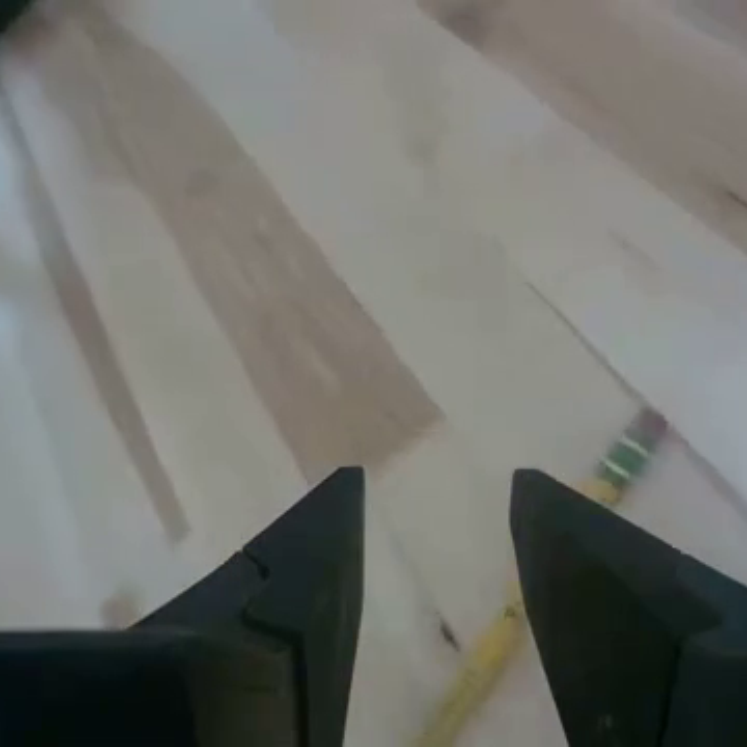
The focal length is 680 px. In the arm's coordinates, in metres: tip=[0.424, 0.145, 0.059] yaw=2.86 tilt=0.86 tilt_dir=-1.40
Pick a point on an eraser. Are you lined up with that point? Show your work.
Eraser: at (629, 440)
Spot straight below the gripper: (548, 551)
Gap right in the image ≈ 0.023 m
Gap up in the image ≈ 0.025 m
Image right, in the arm's axes = (cos(yaw), sin(yaw)) = (cos(2.86), sin(2.86)) = (-0.961, 0.278)
Image up, in the arm's axes = (-sin(yaw), cos(yaw)) = (-0.278, -0.961)
Move = gap right × image right + gap up × image up = 0.023 × (-0.961, 0.278) + 0.025 × (-0.278, -0.961) = (-0.029, -0.018) m
Goal = tip + move = (0.424, 0.145) + (-0.029, -0.018) = (0.395, 0.127) m
Length of the move = √((-0.029)² + (-0.018)²) = 0.034 m
Lined up (within 0.02 m)? 0.034 ≥ 0.02, so no
